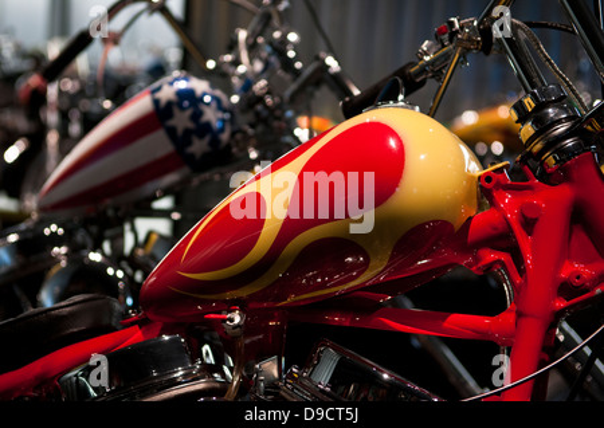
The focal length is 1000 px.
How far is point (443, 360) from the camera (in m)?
1.648
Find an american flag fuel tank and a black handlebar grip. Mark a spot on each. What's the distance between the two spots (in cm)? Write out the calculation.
American flag fuel tank: at (144, 148), depth ≈ 179.9 cm
Black handlebar grip: at (377, 87), depth ≈ 136.9 cm
Offset across the image ≈ 39.0 cm
Depth offset = 179.9 - 136.9 = 43.0 cm
Distance = √(offset across the image² + depth offset²) = √(39.0² + 43.0²) = 58.1 cm
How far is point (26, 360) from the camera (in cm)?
128.7
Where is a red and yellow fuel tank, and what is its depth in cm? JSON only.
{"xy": [324, 220], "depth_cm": 117.6}
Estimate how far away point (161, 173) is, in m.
1.818
